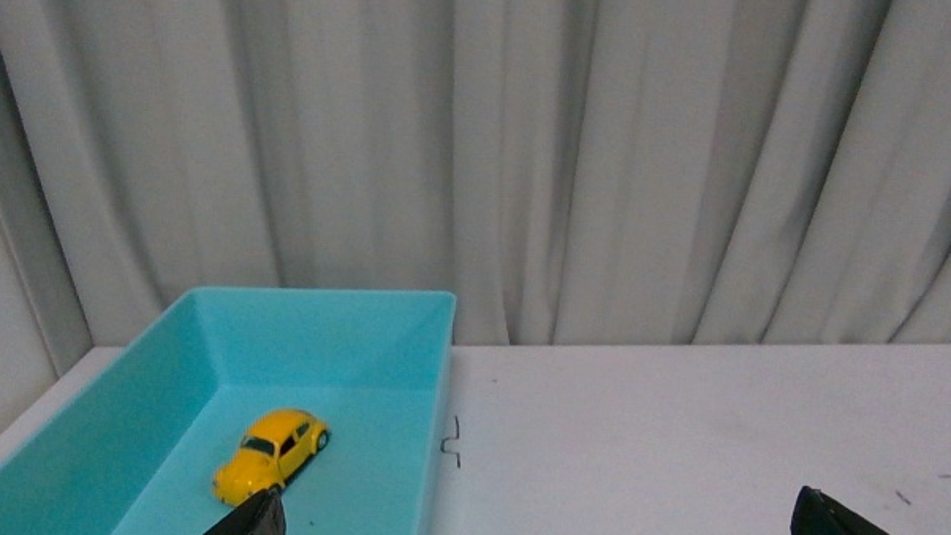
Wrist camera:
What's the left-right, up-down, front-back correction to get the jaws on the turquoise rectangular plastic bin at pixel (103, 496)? You'd move 10.1 inches to the left, 8.7 inches down and 9.6 inches forward.
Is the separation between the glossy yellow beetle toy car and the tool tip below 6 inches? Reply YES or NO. NO.
